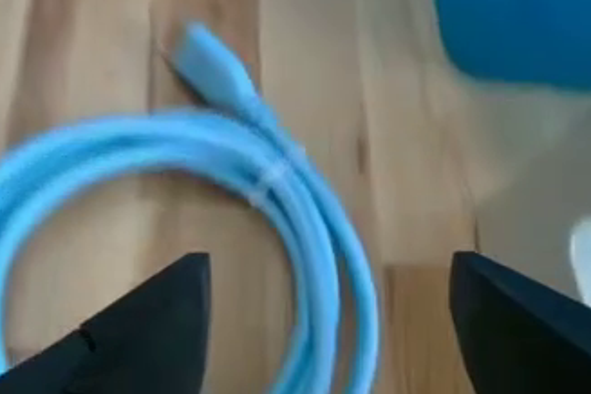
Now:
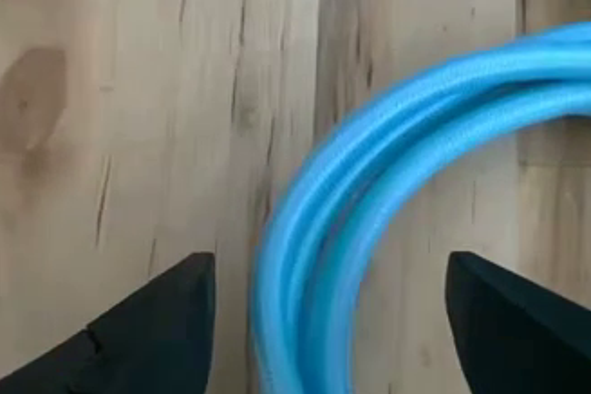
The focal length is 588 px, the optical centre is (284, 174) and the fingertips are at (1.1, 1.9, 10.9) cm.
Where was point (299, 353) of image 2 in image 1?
out of view
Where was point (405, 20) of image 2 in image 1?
[74, 109]
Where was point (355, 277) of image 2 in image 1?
[12, 253]
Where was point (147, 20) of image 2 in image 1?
out of view
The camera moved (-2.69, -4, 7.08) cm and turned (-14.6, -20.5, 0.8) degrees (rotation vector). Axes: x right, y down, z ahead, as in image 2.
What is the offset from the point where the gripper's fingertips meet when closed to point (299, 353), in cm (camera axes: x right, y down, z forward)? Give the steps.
Match in image 1: out of view, so can't triangulate
Depth ≈ 10.2 cm
Right of the camera = (x − centre x) × depth / focal length = (299 − 284) × 10.2 / 588 = 0.3 cm
Down from the camera = (y − centre y) × depth / focal length = (353 − 174) × 10.2 / 588 = 3.1 cm
Offset = (right, down, depth) − fingertips = (0.3, 3.1, 10.2) − (1.1, 1.9, 10.9) = (-0.8, 1.2, -0.7) cm
Would the fingertips close on that exact spot? yes
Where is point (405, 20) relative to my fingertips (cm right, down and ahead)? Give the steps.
Match in image 1: (74, 109)
Lens distortion: small
Without the rotation = (74, 109) rotated by (14.6, 20.5, -0.8) degrees = (286, -41)
Parallax in x = 286 − 405 = -119 px
Pixels from centre = 286 − 284 = 2 px
Depth = (focal length × move right − pixels from centre × move ahead) / parallax = (588 × (-2.69) − 2 × 7.08) / (-119) = (-1581.72 − 14.16) / (-119) = -1595.88 / (-119) = 13.4 cm
Right of the camera = (x − centre x) × depth / focal length = (405 − 284) × 13.4 / 588 = 2.8 cm
Down from the camera = (y − centre y) × depth / focal length = (20 − 174) × 13.4 / 588 = -3.5 cm
Offset = (right, down, depth) − fingertips = (2.8, -3.5, 13.4) − (1.1, 1.9, 10.9) = (1.7, -5.4, 2.5) cm
Would the fingertips close on that exact spot? no
